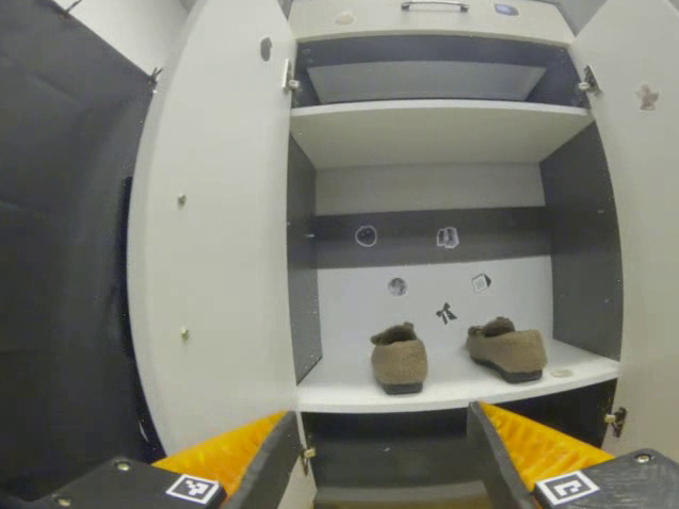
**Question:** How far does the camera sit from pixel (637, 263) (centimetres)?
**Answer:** approximately 32 cm

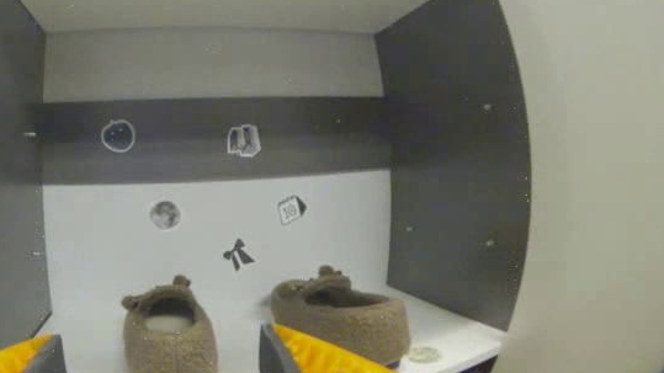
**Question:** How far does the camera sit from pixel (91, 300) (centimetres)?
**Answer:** approximately 43 cm

